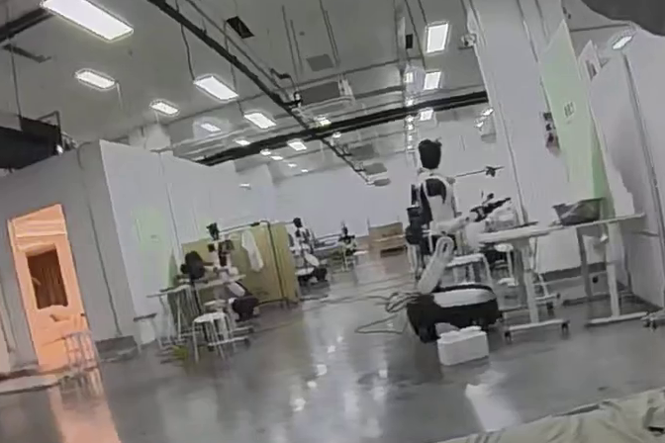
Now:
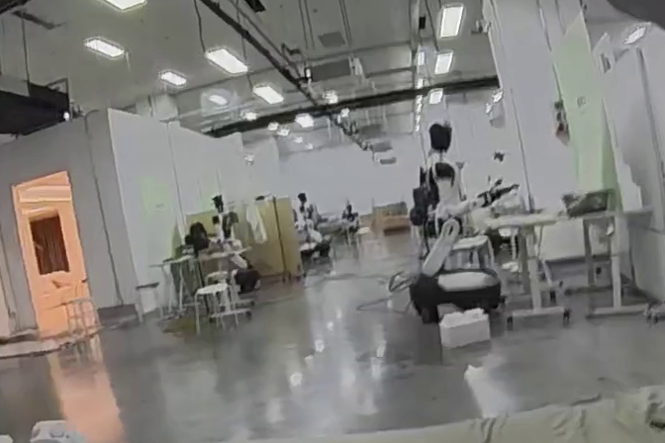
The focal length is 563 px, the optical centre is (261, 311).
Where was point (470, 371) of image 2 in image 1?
[470, 388]
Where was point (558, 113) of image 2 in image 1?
[547, 123]
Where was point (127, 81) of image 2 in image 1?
[118, 112]
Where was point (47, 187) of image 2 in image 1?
[42, 221]
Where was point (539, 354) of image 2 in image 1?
[539, 367]
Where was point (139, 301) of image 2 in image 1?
[137, 332]
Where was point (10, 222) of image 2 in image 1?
[6, 257]
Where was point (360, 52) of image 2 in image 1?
[349, 74]
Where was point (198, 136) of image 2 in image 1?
[191, 165]
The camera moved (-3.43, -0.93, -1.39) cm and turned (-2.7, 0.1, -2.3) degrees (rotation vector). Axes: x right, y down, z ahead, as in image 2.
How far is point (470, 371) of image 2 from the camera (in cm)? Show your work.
Same point in image 1: (470, 388)
Lens distortion: too large to triangulate
Depth by eye ≈ 304.7 cm
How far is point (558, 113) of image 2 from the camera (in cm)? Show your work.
Same point in image 1: (547, 123)
Lens distortion: too large to triangulate
Depth by eye ≈ 530.8 cm
